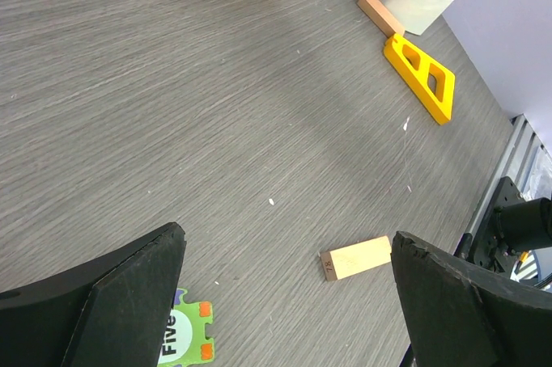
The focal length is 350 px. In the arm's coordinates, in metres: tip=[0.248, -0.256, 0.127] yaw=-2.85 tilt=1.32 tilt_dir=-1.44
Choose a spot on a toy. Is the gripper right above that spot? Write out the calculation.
Toy: at (186, 347)
Going straight down, the gripper lands at: (200, 277)
Offset right in the picture: about -0.010 m
Offset up in the picture: about -0.044 m
Picture right, in the arm's axes = (cos(yaw), sin(yaw)) = (cos(-2.85), sin(-2.85)) = (-0.958, -0.287)
Picture up, in the arm's axes = (-sin(yaw), cos(yaw)) = (0.287, -0.958)
Move = offset right * picture right + offset up * picture up = -0.010 * (-0.958, -0.287) + (-0.044) * (0.287, -0.958) = (-0.003, 0.045) m
Goal = tip + move = (0.248, -0.256) + (-0.003, 0.045) = (0.245, -0.211) m
Length of the move = sqrt((-0.003)^2 + 0.045^2) = 0.045 m
Lined up (within 0.02 m)? 0.045 >= 0.02, so no
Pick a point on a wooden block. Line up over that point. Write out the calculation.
Wooden block: at (358, 258)
Going straight down, the gripper lands at: (200, 277)
Offset right in the picture: about 0.134 m
Offset up in the picture: about 0.027 m
Picture right, in the arm's axes = (cos(yaw), sin(yaw)) = (cos(-2.85), sin(-2.85)) = (-0.958, -0.287)
Picture up, in the arm's axes = (-sin(yaw), cos(yaw)) = (0.287, -0.958)
Move = offset right * picture right + offset up * picture up = 0.134 * (-0.958, -0.287) + 0.027 * (0.287, -0.958) = (-0.121, -0.064) m
Goal = tip + move = (0.248, -0.256) + (-0.121, -0.064) = (0.127, -0.320) m
Length of the move = sqrt((-0.121)^2 + (-0.064)^2) = 0.137 m
Lined up before moving (within 0.02 m)? 0.137 >= 0.02, so no
